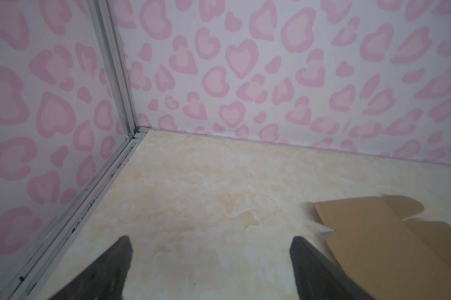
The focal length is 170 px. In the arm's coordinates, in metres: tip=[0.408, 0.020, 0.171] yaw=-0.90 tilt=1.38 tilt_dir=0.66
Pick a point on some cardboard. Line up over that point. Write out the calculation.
Cardboard: pixel (398, 256)
Spot straight below the gripper: below the picture
Gap right in the picture ≈ 0.306 m
Gap up in the picture ≈ 0.064 m
Picture right, in the arm's axes = (cos(yaw), sin(yaw)) = (cos(-0.90), sin(-0.90)) = (0.622, -0.783)
Picture up, in the arm's axes = (-sin(yaw), cos(yaw)) = (0.783, 0.622)
Move = gap right · picture right + gap up · picture up = 0.306 · (0.622, -0.783) + 0.064 · (0.783, 0.622) = (0.240, -0.200) m
New position = tip + move = (0.408, 0.020) + (0.240, -0.200) = (0.648, -0.180) m
Length of the move = √(0.240² + (-0.200)²) = 0.312 m
Lined up to begin with (within 0.02 m)? 0.312 ≥ 0.02, so no
